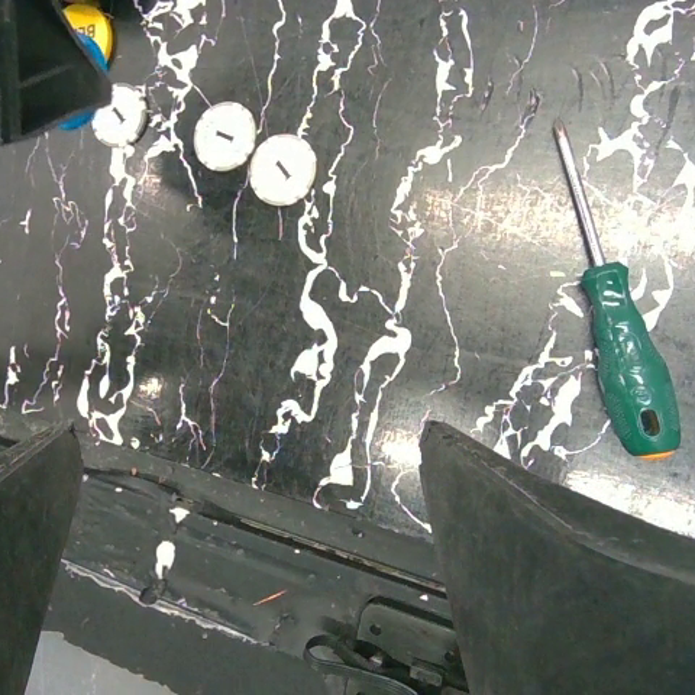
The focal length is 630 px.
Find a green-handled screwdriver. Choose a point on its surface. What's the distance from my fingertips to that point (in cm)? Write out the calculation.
Where the fingertips would meet: pixel (248, 434), depth ≈ 14.9 cm
Green-handled screwdriver: pixel (626, 348), depth ≈ 27.2 cm
Forward = object depth − fingertip depth = 27.2 − 14.9 = 12.3 cm
Right of the fingertips ≈ 16.3 cm
Down from the fingertips ≈ -2.2 cm
Distance = √(forward² + right² + down²) = √(12.3² + 16.3² + (-2.2)²) = 20.5 cm
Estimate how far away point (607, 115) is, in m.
0.290
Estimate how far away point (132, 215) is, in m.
0.395
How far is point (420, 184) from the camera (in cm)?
32.5
